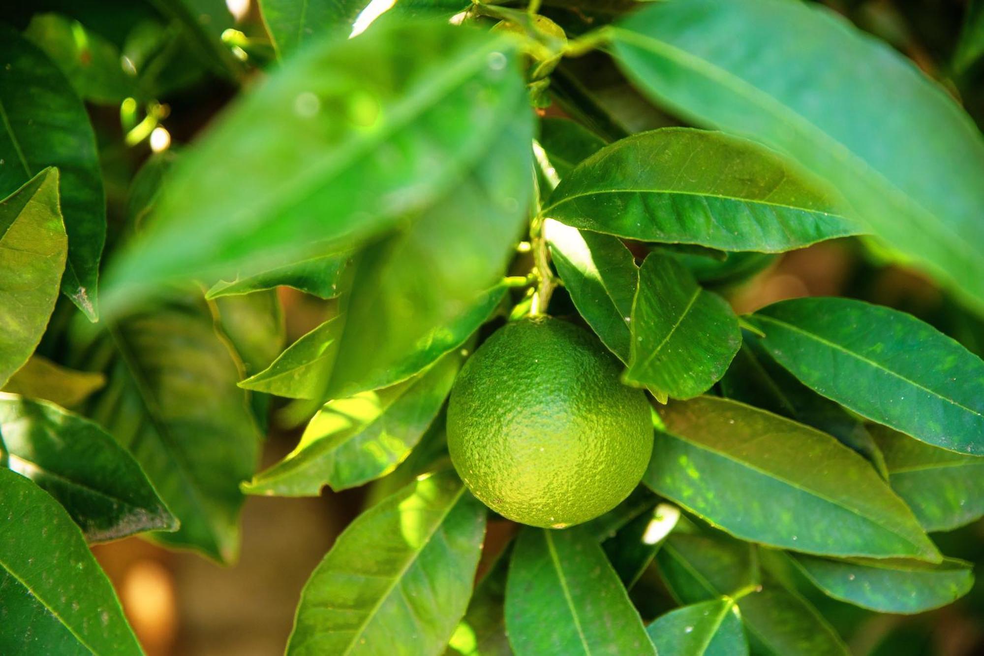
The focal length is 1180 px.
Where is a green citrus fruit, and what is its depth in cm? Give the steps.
Position in the image: (546, 425)
Edges: (485, 341), (611, 508)
Span in pixels = √((611 − 485)² + (508 − 341)²) = 209 px
Physical span ≈ 5.6 cm
Depth = focal length × physical span ÷ span in pixels = 1180 × 5.6 ÷ 209 = 31.6 cm
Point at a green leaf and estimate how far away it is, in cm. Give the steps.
Position in the image: (334, 151)
Edges: (107, 278), (514, 57)
Span in pixels = √((514 − 107)² + (278 − 57)²) = 463 px
Physical span ≈ 8.4 cm
Depth = focal length × physical span ÷ span in pixels = 1180 × 8.4 ÷ 463 = 21.4 cm
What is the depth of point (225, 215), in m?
0.200
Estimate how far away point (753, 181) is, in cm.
31.1
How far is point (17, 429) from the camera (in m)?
0.361
